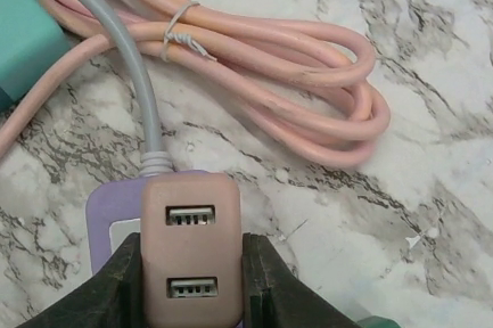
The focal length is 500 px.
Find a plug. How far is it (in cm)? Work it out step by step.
Pixel: (189, 202)
Opposite edges: (141, 255), (241, 252)
Size in pixels = √((241 − 141)² + (255 − 252)²) = 100 px
Physical size ≈ 2.5 cm
Distance = focal length × physical size / size in pixels = 500 × 2.5 / 100 = 12.5 cm
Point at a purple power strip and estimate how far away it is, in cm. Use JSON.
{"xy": [113, 207], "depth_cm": 16.8}
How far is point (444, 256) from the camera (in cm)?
19.1
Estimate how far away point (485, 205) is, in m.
0.195
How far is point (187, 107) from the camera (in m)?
0.196
